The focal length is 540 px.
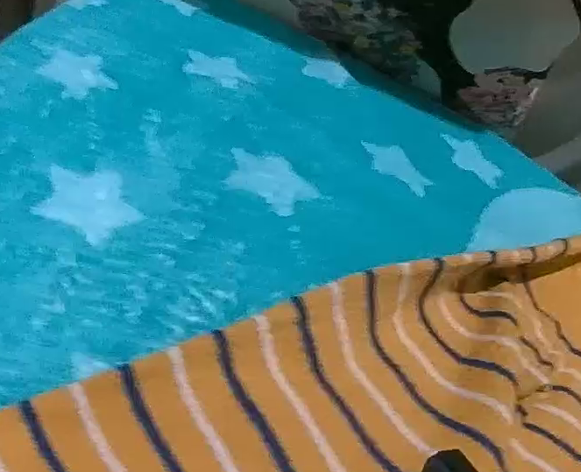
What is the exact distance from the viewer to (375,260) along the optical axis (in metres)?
0.316

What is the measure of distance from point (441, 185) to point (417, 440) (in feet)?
0.724

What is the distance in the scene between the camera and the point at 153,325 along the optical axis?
0.234 metres

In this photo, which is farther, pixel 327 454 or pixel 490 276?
pixel 490 276

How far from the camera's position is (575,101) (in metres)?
0.501

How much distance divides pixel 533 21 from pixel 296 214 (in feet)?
0.885

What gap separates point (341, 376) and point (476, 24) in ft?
1.037

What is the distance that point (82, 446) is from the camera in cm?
17.8

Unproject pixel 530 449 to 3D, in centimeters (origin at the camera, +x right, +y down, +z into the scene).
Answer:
(13.7, 11.1, 26.0)

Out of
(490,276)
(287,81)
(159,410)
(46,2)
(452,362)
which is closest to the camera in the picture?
(159,410)

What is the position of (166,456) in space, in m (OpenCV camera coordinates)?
(-0.046, 0.084, 0.189)

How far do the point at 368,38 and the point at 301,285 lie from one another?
0.269 metres

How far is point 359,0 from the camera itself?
1.373ft

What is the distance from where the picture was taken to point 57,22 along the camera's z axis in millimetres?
362

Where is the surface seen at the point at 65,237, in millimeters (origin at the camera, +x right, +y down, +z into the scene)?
(-110, 0, 248)

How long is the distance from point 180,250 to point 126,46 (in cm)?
19.5

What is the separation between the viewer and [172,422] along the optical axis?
0.651 ft

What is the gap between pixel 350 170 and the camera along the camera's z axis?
0.366m

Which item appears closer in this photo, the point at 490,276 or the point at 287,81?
the point at 490,276

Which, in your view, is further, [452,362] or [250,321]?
[452,362]

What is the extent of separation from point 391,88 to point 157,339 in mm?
338

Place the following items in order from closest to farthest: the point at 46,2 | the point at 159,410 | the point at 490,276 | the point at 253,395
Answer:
the point at 159,410 < the point at 253,395 < the point at 490,276 < the point at 46,2

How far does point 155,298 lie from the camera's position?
24.4 cm
